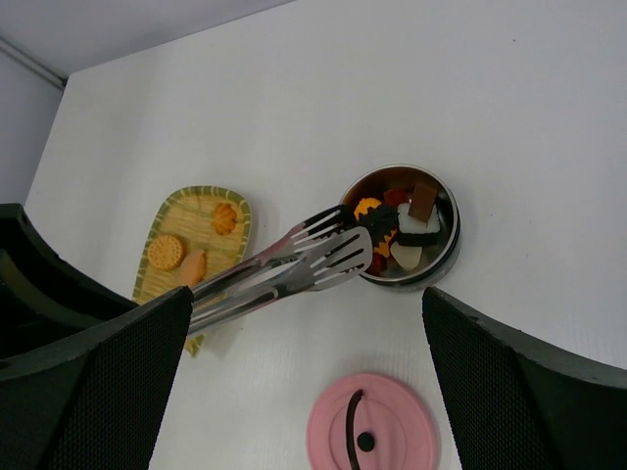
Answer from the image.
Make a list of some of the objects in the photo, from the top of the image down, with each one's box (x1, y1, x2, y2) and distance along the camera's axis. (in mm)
metal pot: [341, 164, 461, 291]; 330 mm
yellow tray: [133, 186, 252, 356]; 539 mm
red toy food: [383, 189, 409, 208]; 394 mm
orange toy food: [354, 198, 382, 220]; 385 mm
orange toy food: [213, 204, 237, 235]; 496 mm
orange toy food: [373, 229, 397, 258]; 388 mm
orange toy food: [147, 235, 185, 270]; 520 mm
orange toy food: [179, 250, 207, 287]; 503 mm
red toy food: [366, 253, 387, 276]; 392 mm
pink round lid: [307, 374, 437, 470]; 349 mm

